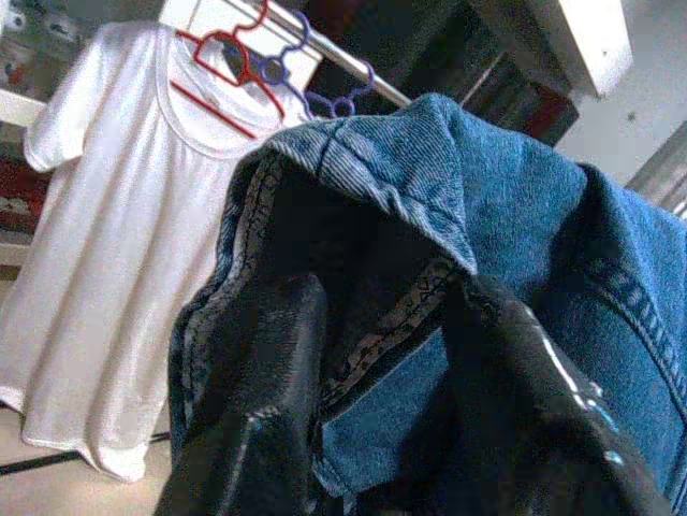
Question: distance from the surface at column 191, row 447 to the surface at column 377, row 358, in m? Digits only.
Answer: 0.052

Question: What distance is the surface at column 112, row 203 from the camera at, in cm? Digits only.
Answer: 67.4

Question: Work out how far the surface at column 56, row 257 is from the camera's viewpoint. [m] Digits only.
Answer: 0.714

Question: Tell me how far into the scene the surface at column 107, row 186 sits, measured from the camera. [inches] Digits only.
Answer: 26.3

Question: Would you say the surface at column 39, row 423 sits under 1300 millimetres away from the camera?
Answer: yes

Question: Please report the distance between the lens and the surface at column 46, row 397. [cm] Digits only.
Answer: 78.4

